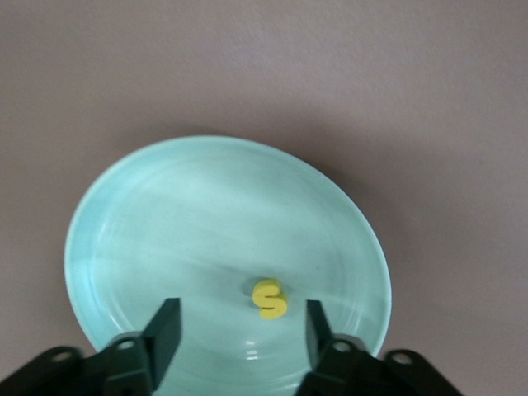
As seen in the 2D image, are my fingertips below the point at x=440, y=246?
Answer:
yes
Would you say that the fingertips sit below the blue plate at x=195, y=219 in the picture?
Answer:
yes
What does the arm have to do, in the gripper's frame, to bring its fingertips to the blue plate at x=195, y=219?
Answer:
left: 33mm; up: 43mm; forward: 42mm
